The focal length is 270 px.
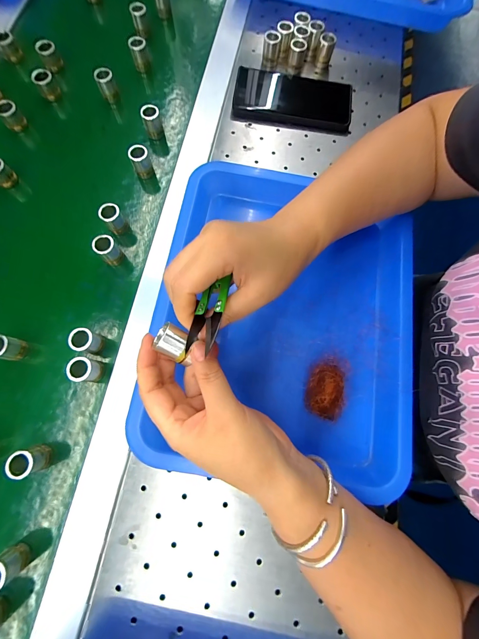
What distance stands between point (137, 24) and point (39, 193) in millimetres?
290

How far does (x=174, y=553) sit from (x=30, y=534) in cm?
14.0

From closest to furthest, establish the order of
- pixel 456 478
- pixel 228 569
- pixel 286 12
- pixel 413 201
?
1. pixel 456 478
2. pixel 228 569
3. pixel 413 201
4. pixel 286 12

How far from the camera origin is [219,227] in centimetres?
18.0

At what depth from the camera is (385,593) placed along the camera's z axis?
188mm

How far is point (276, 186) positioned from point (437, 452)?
31.2cm

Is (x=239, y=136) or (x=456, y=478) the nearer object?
(x=456, y=478)

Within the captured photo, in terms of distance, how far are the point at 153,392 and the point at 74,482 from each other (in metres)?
0.16

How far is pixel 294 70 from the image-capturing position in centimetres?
39.1

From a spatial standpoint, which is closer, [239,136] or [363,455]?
[363,455]

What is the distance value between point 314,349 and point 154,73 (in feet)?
1.52

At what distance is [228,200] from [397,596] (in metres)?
0.39

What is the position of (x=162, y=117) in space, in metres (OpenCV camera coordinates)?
(-0.105, -0.277, 0.376)

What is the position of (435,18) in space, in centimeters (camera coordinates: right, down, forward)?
(29.8, -45.7, 41.6)

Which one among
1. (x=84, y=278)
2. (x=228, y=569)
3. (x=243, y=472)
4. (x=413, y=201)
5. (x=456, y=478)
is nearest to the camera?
(x=243, y=472)

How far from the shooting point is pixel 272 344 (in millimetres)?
294

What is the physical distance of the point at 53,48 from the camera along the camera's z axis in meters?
0.38

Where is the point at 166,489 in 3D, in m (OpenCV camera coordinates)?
(-0.069, 0.162, 0.261)

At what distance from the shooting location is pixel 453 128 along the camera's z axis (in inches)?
9.42

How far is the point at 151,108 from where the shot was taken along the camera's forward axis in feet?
1.12

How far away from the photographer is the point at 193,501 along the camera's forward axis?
0.26m

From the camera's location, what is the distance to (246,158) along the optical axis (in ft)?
1.18

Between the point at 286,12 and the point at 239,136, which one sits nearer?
the point at 239,136
